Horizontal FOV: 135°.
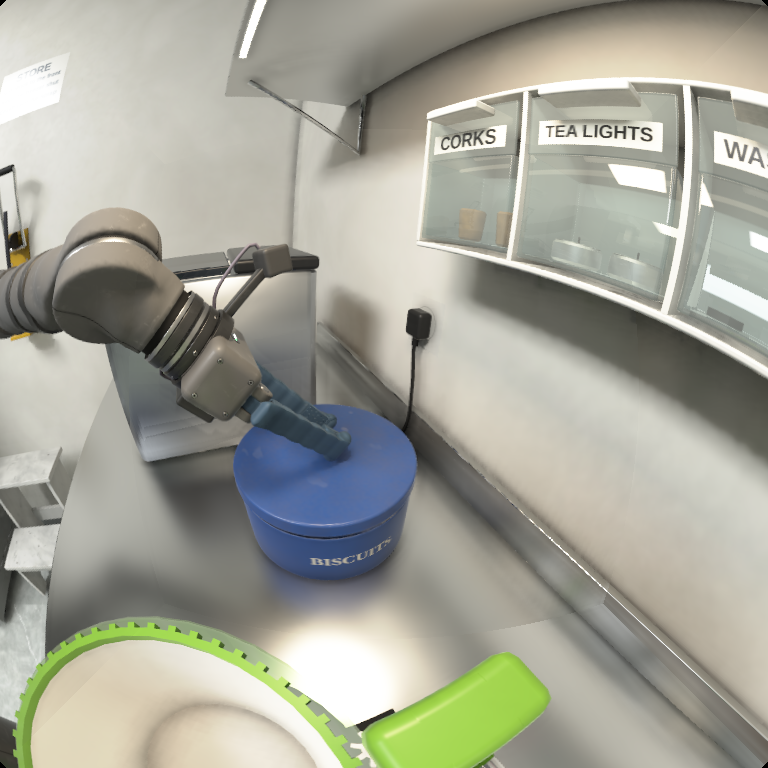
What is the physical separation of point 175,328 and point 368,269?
0.468 m

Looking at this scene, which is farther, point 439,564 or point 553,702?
point 439,564

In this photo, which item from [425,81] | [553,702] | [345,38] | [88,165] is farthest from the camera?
[88,165]

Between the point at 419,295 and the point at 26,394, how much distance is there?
4.847 ft

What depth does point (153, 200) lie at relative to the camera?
74.6 cm

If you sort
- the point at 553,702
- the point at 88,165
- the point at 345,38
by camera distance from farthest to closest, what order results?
1. the point at 88,165
2. the point at 345,38
3. the point at 553,702

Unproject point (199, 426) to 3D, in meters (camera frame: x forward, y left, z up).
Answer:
(0.439, 0.282, -0.065)

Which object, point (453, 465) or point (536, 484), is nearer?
point (536, 484)

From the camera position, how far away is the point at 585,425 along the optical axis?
269 millimetres

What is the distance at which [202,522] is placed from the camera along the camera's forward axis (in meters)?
0.346

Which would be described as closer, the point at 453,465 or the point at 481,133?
the point at 481,133

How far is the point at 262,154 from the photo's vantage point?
0.853 meters

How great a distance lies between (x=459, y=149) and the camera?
21.4cm

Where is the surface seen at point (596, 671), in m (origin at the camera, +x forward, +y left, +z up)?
(0.191, -0.224, -0.303)

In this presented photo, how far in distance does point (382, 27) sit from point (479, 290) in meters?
0.387

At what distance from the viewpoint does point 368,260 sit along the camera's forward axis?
0.594 metres

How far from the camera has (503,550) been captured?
35.3cm

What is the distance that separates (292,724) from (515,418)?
36.4 cm

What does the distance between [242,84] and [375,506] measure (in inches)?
28.53

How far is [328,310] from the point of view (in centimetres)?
82.9

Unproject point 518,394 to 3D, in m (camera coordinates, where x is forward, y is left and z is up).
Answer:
(0.341, -0.150, -0.012)

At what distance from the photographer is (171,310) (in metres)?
0.181

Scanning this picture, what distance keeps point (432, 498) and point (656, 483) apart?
0.965 ft
